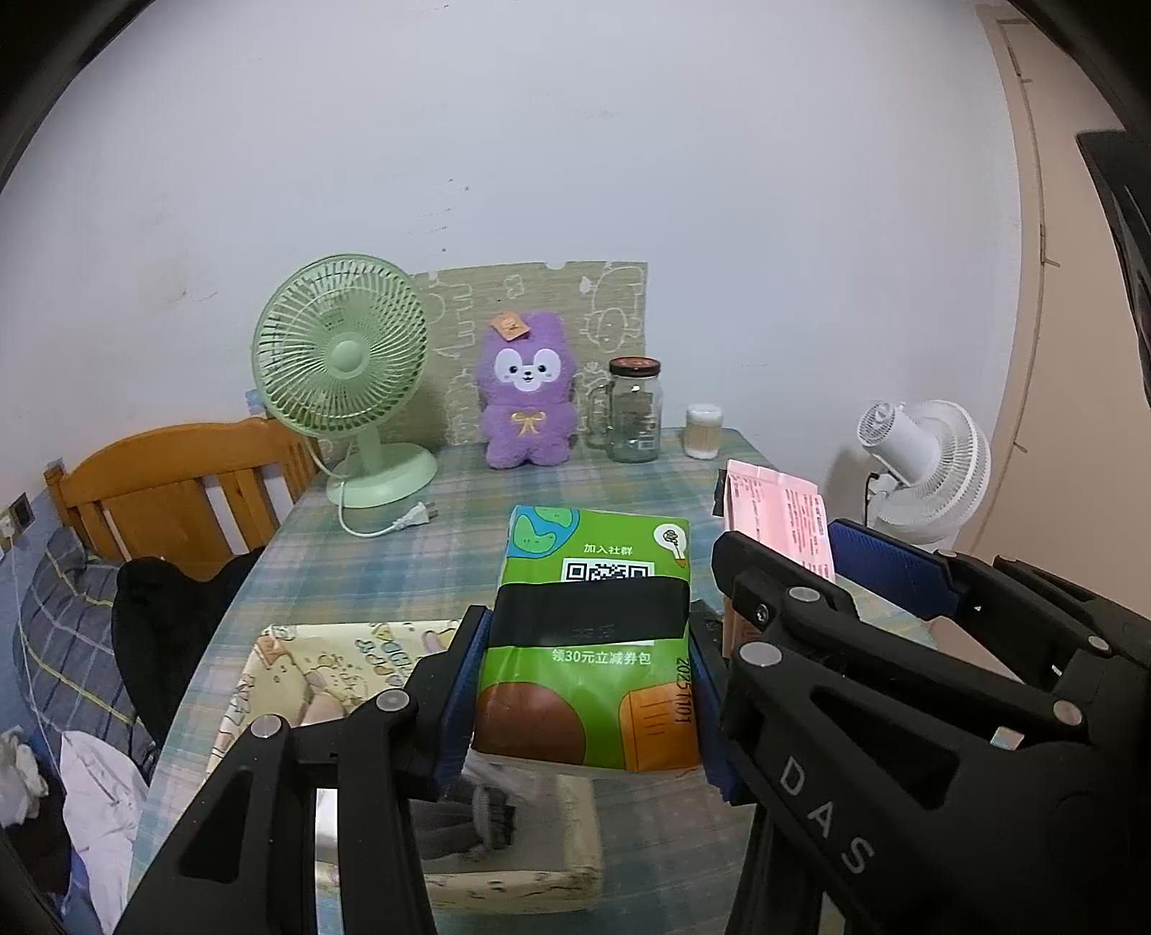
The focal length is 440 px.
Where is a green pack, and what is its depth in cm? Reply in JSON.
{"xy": [569, 692], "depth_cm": 9.2}
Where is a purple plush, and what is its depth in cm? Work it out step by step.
Position in the image: (525, 377)
Edge pixels: (480, 392), (571, 386)
Size in the image = √((571 − 480)² + (392 − 386)²) = 91 px
Real size ≈ 12.8 cm
Distance from the camera = focal length × real size ÷ size in the image = 440 × 12.8 ÷ 91 = 61.9 cm
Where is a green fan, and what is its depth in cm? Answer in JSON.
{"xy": [342, 336], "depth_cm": 40.0}
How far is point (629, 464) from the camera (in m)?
0.63
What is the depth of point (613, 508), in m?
0.53
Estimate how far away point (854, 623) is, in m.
0.07
